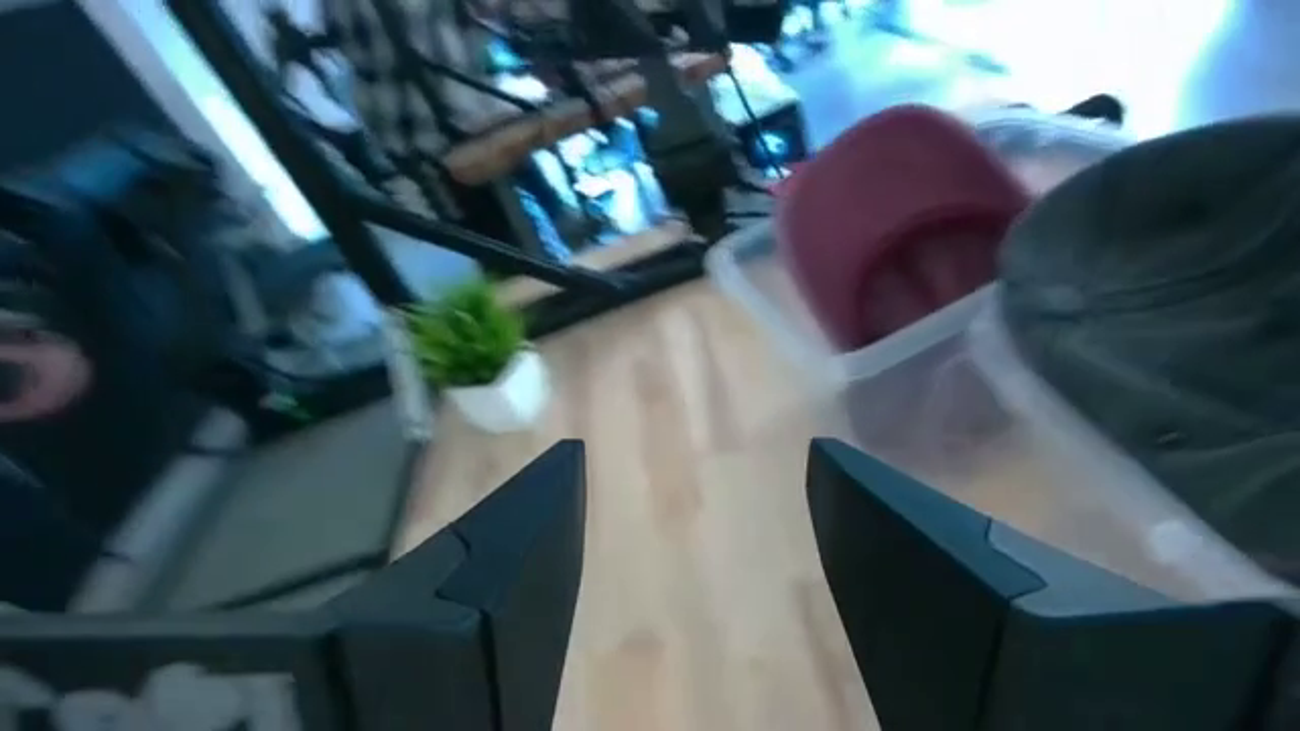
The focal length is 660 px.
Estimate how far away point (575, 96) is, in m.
1.705
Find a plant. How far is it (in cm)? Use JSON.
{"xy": [468, 331], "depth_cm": 60.3}
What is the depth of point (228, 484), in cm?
268.5
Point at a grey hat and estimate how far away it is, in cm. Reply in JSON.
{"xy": [1148, 264], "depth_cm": 28.3}
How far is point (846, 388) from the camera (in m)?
0.370
